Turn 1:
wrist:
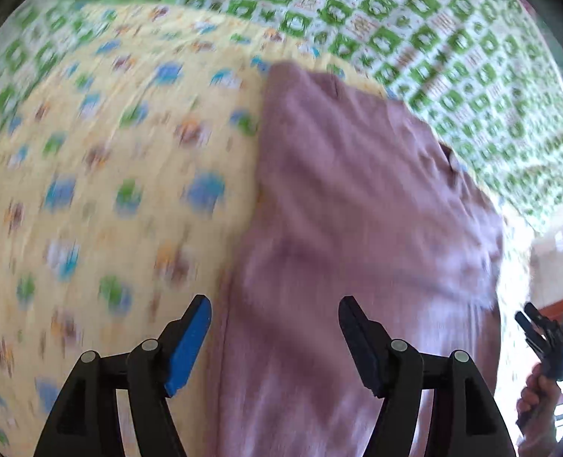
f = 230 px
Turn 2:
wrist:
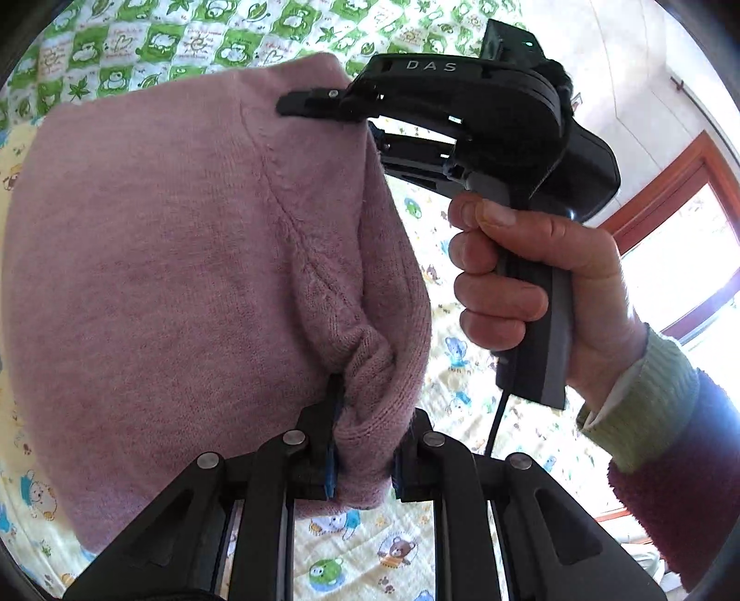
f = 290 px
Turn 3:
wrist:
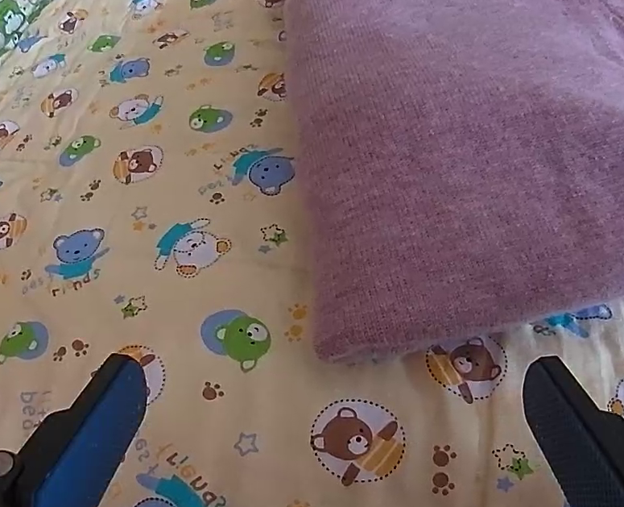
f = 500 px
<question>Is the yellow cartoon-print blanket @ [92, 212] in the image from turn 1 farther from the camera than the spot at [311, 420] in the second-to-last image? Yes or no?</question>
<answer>yes</answer>
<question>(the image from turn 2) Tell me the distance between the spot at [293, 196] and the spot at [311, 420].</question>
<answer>~106 mm</answer>
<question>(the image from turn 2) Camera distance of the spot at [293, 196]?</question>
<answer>~133 mm</answer>
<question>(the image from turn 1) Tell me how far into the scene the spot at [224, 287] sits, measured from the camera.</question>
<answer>~149 mm</answer>
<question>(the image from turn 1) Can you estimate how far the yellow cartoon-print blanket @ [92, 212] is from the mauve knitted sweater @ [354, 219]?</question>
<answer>~209 mm</answer>
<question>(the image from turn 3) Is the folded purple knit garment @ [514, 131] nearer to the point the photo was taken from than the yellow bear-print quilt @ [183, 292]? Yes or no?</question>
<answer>yes</answer>
